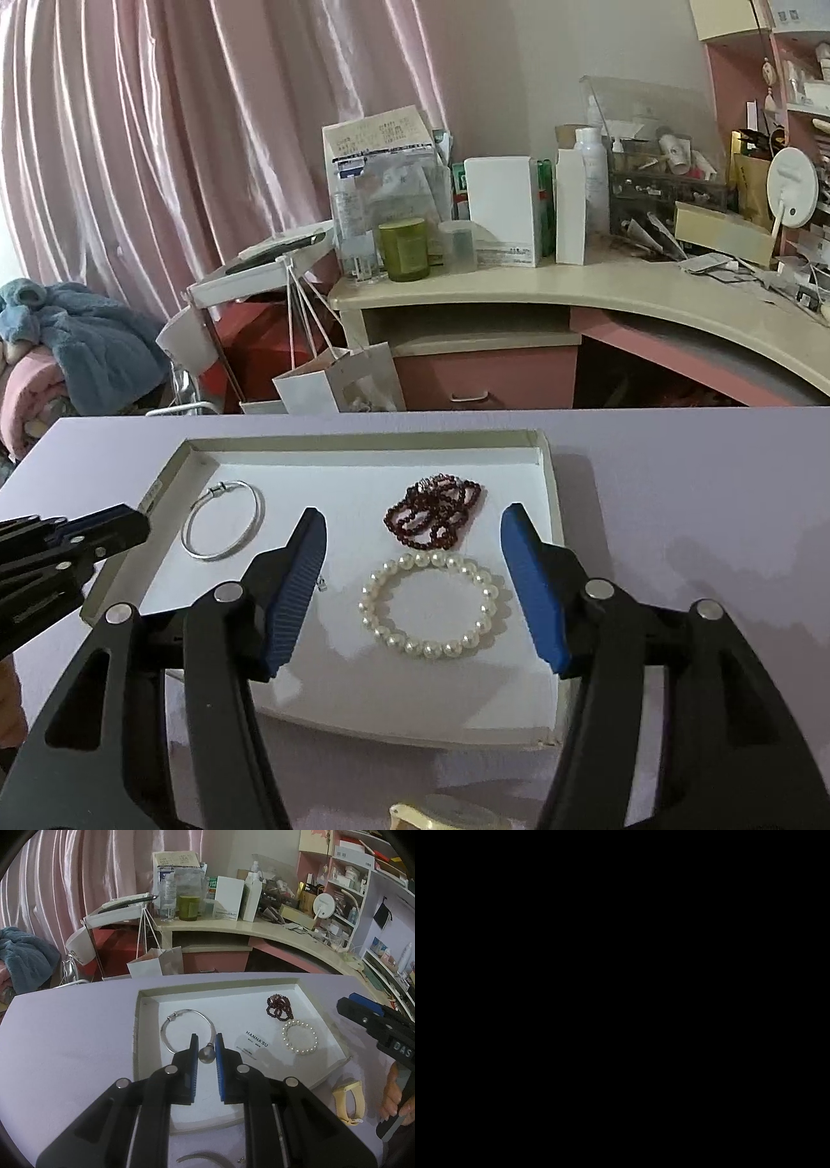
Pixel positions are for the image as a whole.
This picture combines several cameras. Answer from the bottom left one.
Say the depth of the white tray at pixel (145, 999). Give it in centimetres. About 22.2 centimetres
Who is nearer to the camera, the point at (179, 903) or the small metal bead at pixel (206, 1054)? The small metal bead at pixel (206, 1054)
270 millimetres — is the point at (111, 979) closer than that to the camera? No
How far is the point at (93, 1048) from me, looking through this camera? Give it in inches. About 6.6 inches
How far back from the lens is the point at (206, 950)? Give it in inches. About 23.7 inches
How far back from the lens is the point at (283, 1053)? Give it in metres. About 0.191 metres
